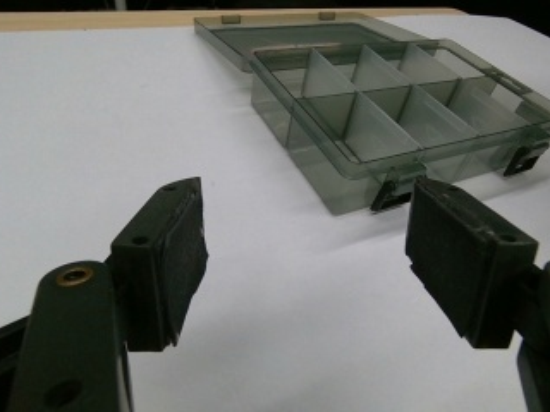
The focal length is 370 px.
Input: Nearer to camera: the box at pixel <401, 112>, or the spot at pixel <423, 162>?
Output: The spot at pixel <423, 162> is closer to the camera.
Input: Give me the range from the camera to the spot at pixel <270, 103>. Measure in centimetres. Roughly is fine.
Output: It's roughly 26 cm from the lens.
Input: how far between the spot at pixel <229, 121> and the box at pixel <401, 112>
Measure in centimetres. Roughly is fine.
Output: About 13 cm, straight-line.
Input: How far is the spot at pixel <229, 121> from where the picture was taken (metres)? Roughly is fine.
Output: 0.27 m.
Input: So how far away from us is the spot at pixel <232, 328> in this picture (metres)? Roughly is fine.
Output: I'd estimate 0.16 m.
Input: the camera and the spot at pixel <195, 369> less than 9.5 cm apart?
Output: no
